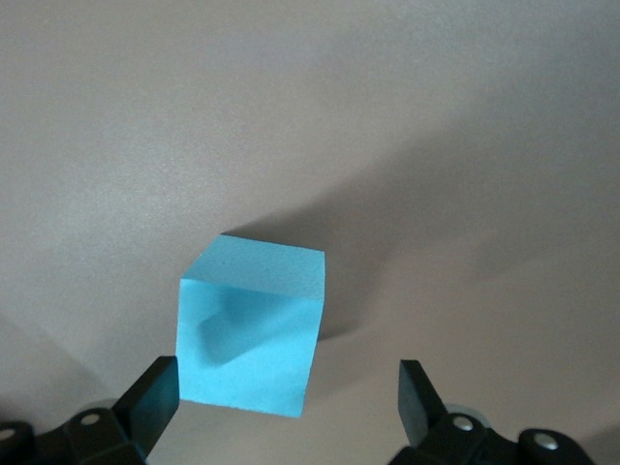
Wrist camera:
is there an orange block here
No.
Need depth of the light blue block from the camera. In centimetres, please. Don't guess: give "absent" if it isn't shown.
~15.6 cm.
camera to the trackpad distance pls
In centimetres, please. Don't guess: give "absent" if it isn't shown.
absent
